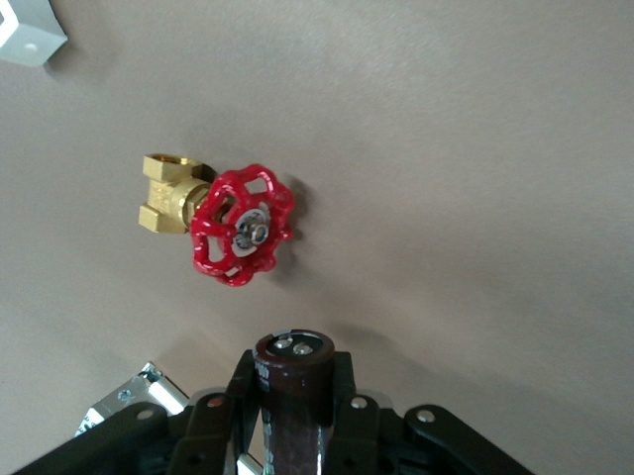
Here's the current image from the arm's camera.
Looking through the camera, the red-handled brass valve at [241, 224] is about 6 inches away.
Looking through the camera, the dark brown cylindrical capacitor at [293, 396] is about 5 inches away.
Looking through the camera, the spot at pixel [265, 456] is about 6 inches away.
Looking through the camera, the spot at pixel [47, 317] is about 10 inches away.
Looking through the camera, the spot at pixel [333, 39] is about 6 inches away.
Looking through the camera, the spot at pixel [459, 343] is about 7 inches away.
